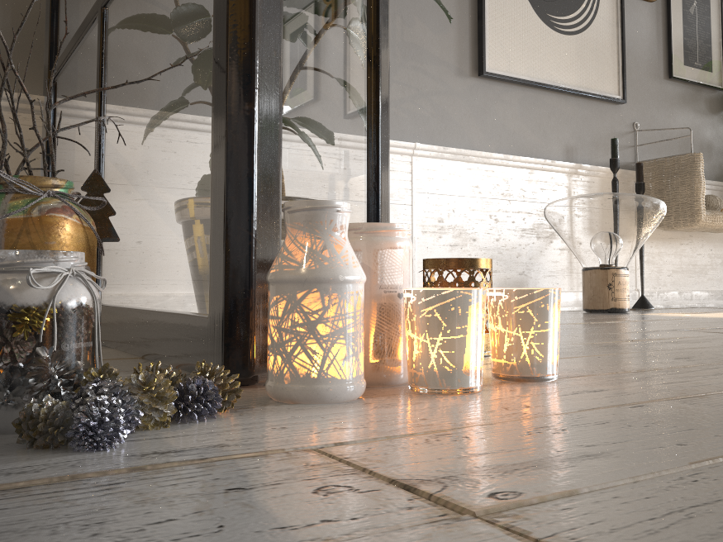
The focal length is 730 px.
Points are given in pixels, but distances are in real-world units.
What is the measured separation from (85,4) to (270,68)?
95 centimetres

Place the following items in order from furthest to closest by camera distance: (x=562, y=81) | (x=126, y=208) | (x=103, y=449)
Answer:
1. (x=562, y=81)
2. (x=126, y=208)
3. (x=103, y=449)

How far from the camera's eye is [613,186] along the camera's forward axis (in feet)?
9.53

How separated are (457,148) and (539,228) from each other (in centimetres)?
50

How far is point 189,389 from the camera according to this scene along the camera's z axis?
554 mm

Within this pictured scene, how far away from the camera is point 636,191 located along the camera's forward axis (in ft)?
9.93

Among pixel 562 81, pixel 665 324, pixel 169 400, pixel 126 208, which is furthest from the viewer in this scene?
pixel 562 81

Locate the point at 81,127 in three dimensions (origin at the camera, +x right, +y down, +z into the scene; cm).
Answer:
(-58, -30, 152)

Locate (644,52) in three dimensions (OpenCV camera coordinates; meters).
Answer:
(1.28, -0.98, 3.23)

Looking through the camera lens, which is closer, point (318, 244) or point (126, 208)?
point (318, 244)

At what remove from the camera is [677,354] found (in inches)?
42.2

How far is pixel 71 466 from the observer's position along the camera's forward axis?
16.4 inches

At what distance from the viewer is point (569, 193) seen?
2954 mm

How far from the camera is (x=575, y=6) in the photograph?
9.73ft

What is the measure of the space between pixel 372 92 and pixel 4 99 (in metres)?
1.11

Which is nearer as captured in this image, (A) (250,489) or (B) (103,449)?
(A) (250,489)

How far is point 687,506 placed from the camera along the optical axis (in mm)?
343

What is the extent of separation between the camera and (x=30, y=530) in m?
0.31

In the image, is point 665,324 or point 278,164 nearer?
point 278,164

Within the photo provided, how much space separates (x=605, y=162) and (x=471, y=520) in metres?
2.98

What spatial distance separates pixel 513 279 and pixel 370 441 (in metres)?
2.37

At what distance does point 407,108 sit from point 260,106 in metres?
1.86

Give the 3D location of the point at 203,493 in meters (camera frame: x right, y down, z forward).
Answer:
(-0.08, 0.11, 0.37)
